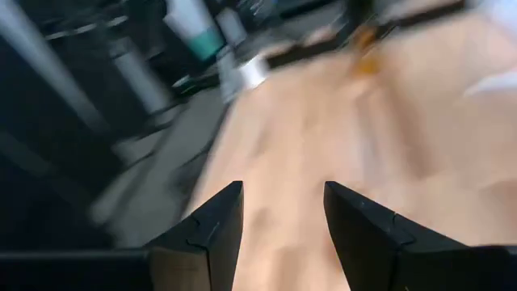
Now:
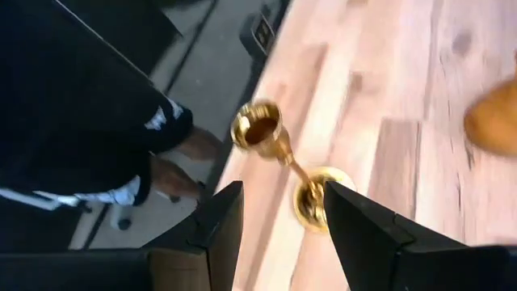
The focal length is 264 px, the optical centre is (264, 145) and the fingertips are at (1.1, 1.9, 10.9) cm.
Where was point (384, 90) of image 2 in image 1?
[280, 224]
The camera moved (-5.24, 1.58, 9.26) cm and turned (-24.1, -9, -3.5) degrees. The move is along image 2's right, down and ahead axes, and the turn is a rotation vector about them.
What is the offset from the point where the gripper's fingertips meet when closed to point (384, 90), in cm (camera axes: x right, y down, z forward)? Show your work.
In image 1: (280, 224)
Lens distortion: small
Without the rotation = (280, 224) rotated by (24.1, 9, 3.5) degrees = (320, 113)
Parallax in x = 320 − 384 = -64 px
Pixels from centre = 320 − 264 = 56 px
Depth = (focal length × move right − pixels from centre × move ahead) ÷ parallax = (264 × (-5.24) − 56 × 9.26) ÷ (-64) = (-1383.36 − 518.56) ÷ (-64) = -1901.92 ÷ (-64) = 29.7 cm
Right of the camera = (x − centre x) × depth ÷ focal length = (384 − 264) × 29.7 ÷ 264 = 13.5 cm
Down from the camera = (y − centre y) × depth ÷ focal length = (90 − 145) × 29.7 ÷ 264 = -6.2 cm
Offset = (right, down, depth) − fingertips = (13.5, -6.2, 29.7) − (1.1, 1.9, 10.9) = (12.4, -8.1, 18.8) cm
Would the fingertips close on that exact spot? no
